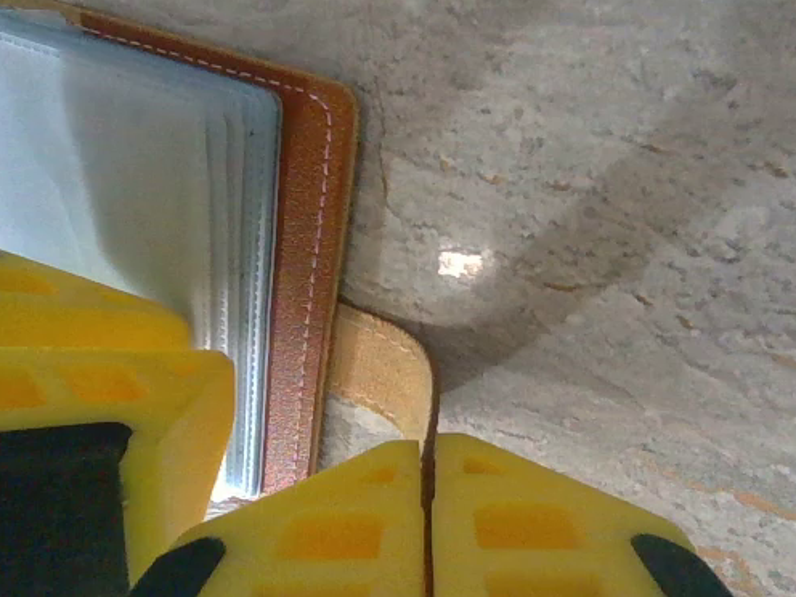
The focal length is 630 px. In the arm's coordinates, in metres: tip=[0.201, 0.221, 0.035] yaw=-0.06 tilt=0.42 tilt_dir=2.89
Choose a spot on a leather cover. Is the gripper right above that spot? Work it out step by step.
Leather cover: at (381, 368)
Where the gripper would land: (479, 382)
Offset right in the picture ≈ -0.019 m
Offset up in the picture ≈ 0.000 m
Picture right, in the arm's axes = (cos(yaw), sin(yaw)) = (cos(-0.06), sin(-0.06)) = (0.998, -0.060)
Picture up, in the arm's axes = (-sin(yaw), cos(yaw)) = (0.060, 0.998)
Move = offset right × picture right + offset up × picture up = -0.019 × (0.998, -0.060) + 0.000 × (0.060, 0.998) = (-0.019, 0.001) m
New position = tip + move = (0.201, 0.221) + (-0.019, 0.001) = (0.182, 0.222) m
Distance to move = √((-0.019)² + 0.001²) = 0.019 m
Lined up (within 0.02 m)? 0.019 < 0.02, so yes
